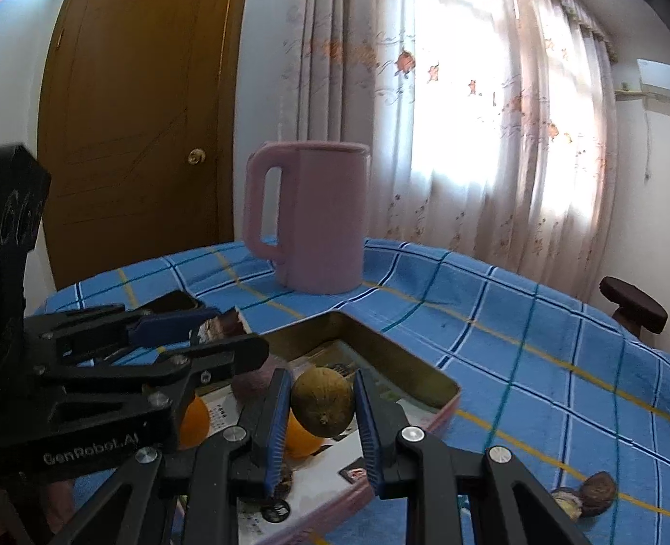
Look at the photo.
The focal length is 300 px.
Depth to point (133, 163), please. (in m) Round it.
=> 0.79 metres
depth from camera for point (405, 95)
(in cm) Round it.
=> 93 centimetres
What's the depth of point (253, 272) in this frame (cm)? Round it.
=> 46 centimetres
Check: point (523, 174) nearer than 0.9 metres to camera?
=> no
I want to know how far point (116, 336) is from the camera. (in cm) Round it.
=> 13 centimetres
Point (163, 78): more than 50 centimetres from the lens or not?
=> yes
